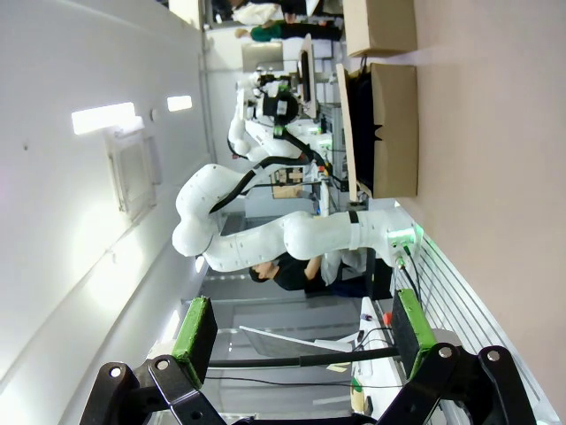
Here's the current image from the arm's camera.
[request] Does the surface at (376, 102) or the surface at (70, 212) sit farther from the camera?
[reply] the surface at (70, 212)
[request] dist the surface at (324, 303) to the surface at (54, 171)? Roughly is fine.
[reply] approx. 4.0m
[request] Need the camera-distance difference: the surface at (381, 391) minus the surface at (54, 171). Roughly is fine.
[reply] approx. -0.7m
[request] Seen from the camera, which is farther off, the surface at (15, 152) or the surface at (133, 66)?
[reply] the surface at (133, 66)
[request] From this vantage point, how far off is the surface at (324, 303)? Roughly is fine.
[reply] approx. 4.7m
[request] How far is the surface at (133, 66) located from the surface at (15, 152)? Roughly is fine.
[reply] approx. 1.7m
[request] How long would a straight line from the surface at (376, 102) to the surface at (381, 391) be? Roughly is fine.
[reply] approx. 0.9m
